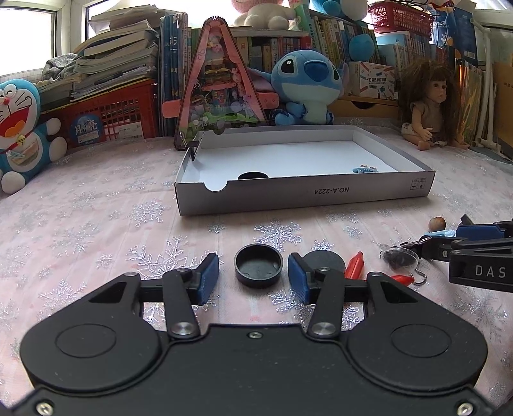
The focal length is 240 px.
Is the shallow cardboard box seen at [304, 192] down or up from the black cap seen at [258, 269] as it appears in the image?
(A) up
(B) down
(A) up
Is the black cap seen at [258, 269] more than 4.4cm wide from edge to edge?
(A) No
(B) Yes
(A) No
